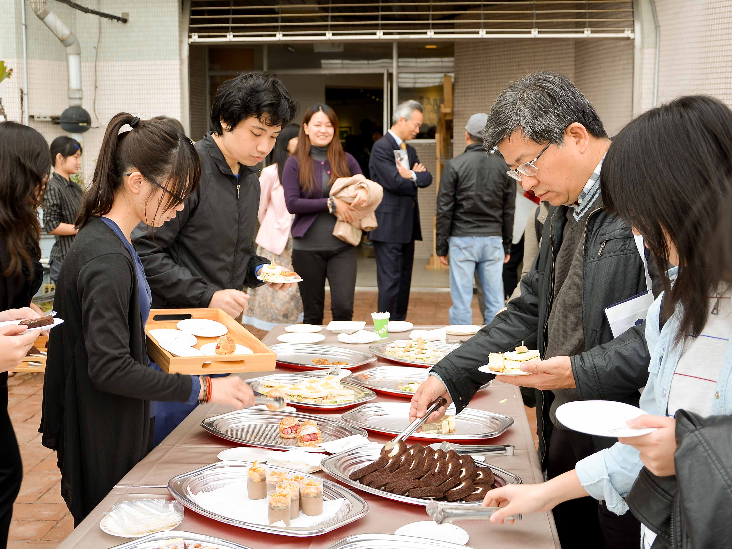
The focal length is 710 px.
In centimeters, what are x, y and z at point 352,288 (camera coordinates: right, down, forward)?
(-10, 10, 519)

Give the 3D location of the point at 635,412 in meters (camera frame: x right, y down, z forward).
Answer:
(0.48, 0.25, 1.29)

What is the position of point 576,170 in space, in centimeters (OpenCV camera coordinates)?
(62, -31, 211)

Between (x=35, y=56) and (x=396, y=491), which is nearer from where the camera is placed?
(x=396, y=491)

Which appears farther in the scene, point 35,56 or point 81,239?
point 35,56

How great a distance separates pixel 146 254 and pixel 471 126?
11.9 ft

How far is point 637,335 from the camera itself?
1872 mm

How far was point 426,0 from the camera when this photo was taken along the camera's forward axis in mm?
9565

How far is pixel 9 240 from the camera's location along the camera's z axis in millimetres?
2663

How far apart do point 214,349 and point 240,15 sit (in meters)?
6.77

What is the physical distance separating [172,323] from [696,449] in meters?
1.77

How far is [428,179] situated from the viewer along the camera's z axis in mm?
6072

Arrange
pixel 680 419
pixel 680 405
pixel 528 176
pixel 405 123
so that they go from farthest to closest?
pixel 405 123, pixel 528 176, pixel 680 405, pixel 680 419

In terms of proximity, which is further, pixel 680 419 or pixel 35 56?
pixel 35 56

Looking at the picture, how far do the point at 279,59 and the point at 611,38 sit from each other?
158 inches

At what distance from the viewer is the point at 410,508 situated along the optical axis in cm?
171

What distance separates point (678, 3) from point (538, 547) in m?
7.22

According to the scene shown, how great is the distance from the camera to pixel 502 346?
8.14 ft

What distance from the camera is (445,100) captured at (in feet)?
29.8

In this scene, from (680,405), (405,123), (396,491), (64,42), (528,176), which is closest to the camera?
(680,405)

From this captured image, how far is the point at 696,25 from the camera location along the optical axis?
23.1 ft

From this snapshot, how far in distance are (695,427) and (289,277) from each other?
7.01 feet

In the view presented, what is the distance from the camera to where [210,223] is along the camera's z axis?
2818 millimetres
